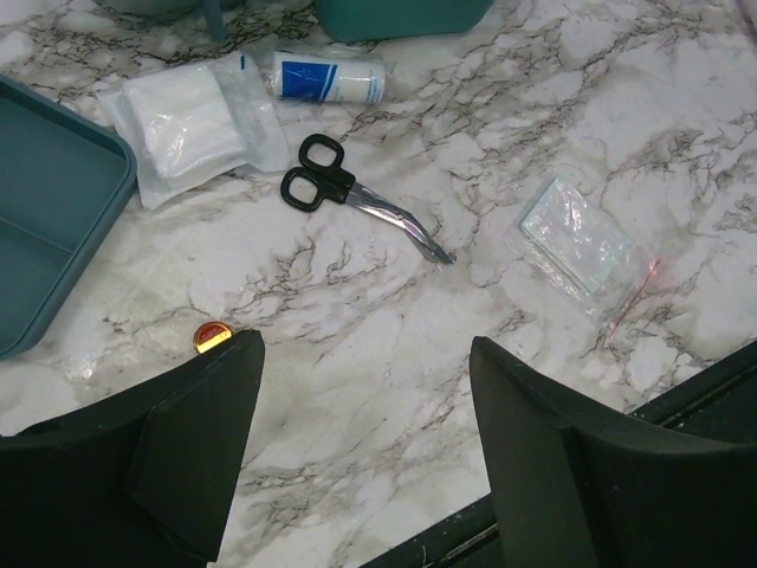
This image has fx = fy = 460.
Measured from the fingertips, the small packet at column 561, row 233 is 302 mm away.
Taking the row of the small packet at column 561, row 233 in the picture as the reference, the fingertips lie below it.
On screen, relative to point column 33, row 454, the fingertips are higher.
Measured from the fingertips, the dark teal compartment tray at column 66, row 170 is 274 mm away.
